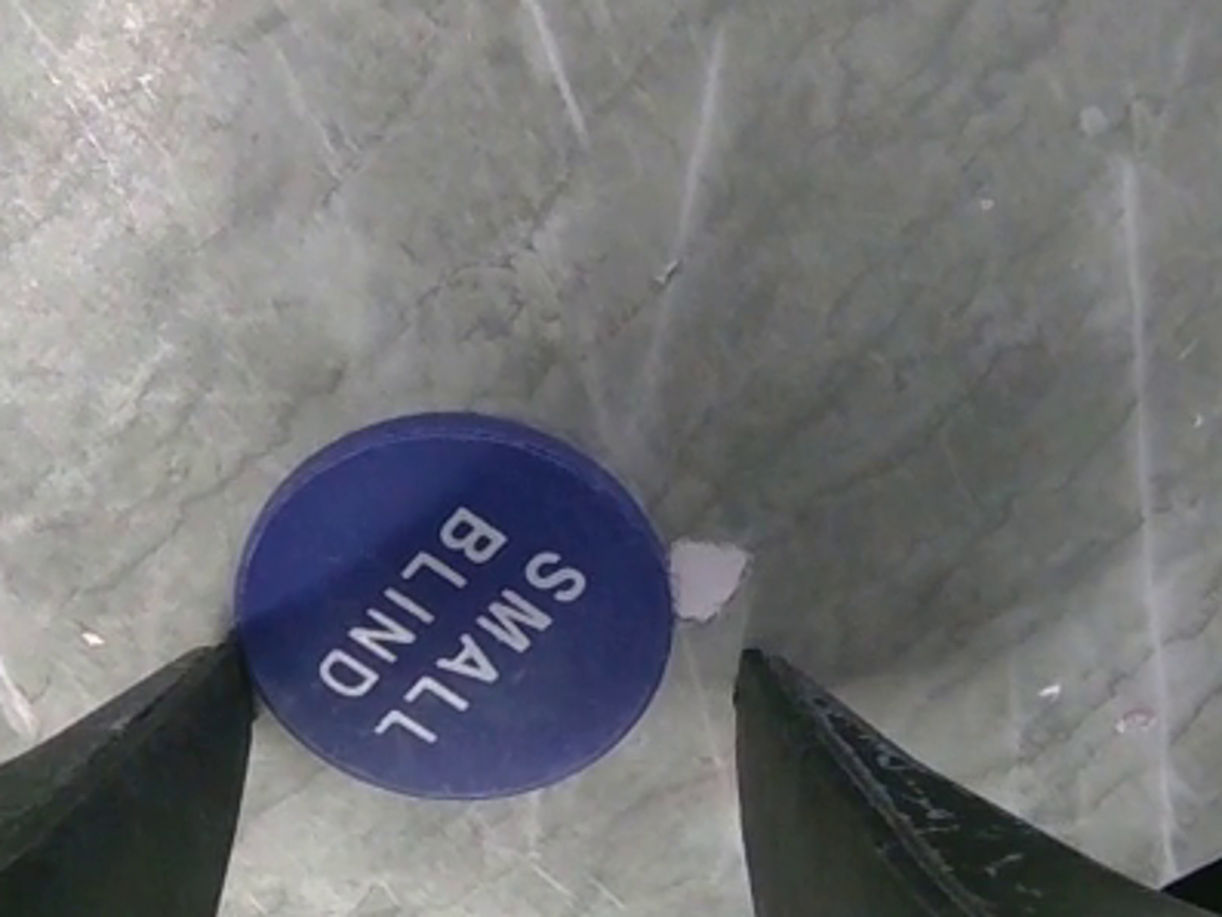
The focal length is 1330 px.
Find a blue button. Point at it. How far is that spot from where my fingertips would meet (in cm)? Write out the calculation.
Where the fingertips would meet: pixel (486, 675), depth ≈ 14.9 cm
Blue button: pixel (450, 573), depth ≈ 14.1 cm
Ahead = object depth − fingertip depth = 14.1 − 14.9 = -0.8 cm
Right of the fingertips ≈ -0.3 cm
Down from the fingertips ≈ -1.2 cm
Total distance = √(ahead² + right² + down²) = √((-0.8)² + (-0.3)² + (-1.2)²) = 1.5 cm
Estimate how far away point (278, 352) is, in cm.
13.4
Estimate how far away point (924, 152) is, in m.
0.124
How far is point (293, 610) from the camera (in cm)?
14.4
